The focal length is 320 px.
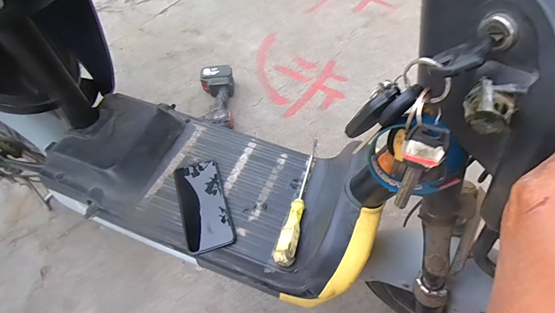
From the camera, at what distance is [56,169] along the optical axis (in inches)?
22.44

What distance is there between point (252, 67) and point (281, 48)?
0.522ft

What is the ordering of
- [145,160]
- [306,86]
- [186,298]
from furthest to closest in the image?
[306,86] > [186,298] > [145,160]

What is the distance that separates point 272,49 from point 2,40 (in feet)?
3.127

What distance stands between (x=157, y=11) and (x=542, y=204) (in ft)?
5.338

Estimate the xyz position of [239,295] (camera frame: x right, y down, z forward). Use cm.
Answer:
(-9.1, 33.5, 76.1)

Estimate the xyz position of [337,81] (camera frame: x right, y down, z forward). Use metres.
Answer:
(0.222, -0.279, 1.174)

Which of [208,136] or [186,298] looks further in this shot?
[186,298]

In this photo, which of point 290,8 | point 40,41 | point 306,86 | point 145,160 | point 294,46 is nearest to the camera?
point 40,41

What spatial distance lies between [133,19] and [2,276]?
1104 millimetres

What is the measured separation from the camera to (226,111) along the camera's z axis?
102.9cm

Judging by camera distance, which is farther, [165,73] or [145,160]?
[165,73]

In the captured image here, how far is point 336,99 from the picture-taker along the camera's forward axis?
1.126m

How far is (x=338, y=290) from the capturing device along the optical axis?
417 mm

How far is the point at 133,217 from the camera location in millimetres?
561

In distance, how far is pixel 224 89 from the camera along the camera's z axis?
1.076m

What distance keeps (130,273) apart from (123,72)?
763mm

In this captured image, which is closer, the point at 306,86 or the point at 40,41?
the point at 40,41

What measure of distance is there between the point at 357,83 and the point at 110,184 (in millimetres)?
902

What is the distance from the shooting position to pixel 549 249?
0.393 feet

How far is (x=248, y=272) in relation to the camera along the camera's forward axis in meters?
0.525

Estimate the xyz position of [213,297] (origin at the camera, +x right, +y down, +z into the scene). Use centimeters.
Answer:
(-15.4, 33.7, 75.5)

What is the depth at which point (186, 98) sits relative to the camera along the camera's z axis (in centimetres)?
112.4
